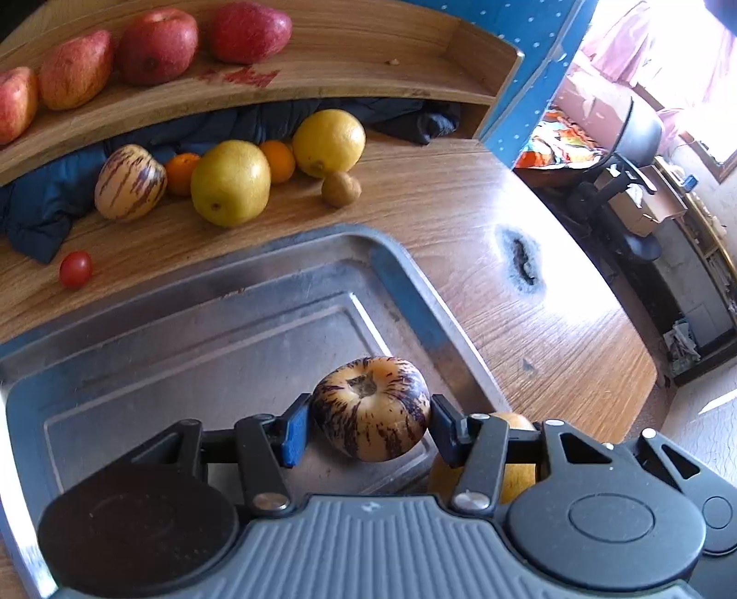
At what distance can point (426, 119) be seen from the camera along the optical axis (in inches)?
12.34

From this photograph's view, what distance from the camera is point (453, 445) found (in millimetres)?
101

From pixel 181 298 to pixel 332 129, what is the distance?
0.520ft

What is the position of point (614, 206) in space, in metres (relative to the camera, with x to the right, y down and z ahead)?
(1.048, -0.488, 1.137)

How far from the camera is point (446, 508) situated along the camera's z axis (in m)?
0.06

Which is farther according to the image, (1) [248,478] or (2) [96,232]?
(2) [96,232]

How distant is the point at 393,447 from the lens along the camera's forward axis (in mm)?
124

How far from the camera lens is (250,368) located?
17.3cm

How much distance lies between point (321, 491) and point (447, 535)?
11.9 centimetres

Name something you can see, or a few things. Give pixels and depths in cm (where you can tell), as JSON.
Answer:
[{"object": "cherry tomato", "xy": [75, 268]}, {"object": "metal tray", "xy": [194, 295], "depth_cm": 17.5}, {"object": "striped melon", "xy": [370, 407], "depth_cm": 12.3}]

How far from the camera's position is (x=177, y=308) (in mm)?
172

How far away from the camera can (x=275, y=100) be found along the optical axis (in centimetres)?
21.4

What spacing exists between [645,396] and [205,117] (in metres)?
0.46

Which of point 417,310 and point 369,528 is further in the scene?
point 417,310

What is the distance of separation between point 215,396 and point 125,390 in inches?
2.06

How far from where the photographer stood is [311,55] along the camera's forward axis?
246 mm

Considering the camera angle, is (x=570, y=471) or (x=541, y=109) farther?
(x=541, y=109)

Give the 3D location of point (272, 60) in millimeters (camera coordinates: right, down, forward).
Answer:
(-86, -226, 225)
